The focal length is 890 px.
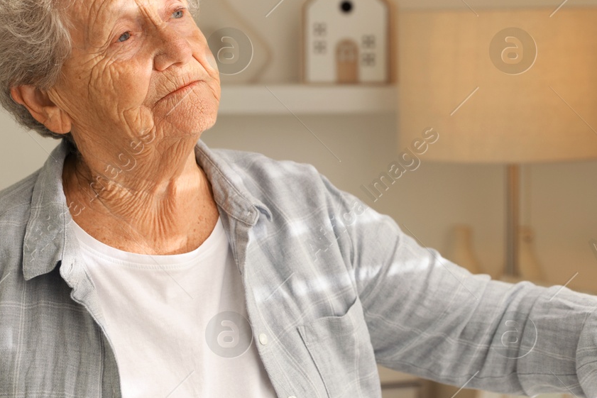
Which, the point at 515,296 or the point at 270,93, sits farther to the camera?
the point at 270,93

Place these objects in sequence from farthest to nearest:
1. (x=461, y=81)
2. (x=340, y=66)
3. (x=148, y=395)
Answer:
(x=340, y=66), (x=461, y=81), (x=148, y=395)

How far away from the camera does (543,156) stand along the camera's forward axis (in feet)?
6.19

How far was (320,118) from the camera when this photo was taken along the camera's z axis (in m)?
2.41

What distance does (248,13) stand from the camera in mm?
2383

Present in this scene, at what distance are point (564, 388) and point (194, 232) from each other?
1.72ft

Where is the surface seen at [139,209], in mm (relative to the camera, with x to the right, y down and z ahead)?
(-209, 14, 1198)

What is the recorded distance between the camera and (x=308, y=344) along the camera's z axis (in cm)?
117

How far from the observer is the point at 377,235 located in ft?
4.09

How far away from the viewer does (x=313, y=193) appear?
49.8 inches

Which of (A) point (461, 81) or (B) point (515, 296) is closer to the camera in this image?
(B) point (515, 296)

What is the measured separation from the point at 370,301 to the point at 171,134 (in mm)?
360

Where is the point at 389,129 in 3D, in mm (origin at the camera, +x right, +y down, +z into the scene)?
(245, -187, 2387)

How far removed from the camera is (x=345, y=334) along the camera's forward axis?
1197 millimetres

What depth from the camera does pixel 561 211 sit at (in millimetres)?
2332

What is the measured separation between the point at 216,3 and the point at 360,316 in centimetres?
130

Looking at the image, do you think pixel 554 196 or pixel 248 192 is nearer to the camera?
pixel 248 192

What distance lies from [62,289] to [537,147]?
1130 mm

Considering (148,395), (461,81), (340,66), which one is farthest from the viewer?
(340,66)

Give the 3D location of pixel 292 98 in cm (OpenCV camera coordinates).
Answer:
(-1, -25, 221)

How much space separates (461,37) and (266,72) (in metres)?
0.67

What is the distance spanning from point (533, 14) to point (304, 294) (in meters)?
0.96

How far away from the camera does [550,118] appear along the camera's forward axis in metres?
1.87
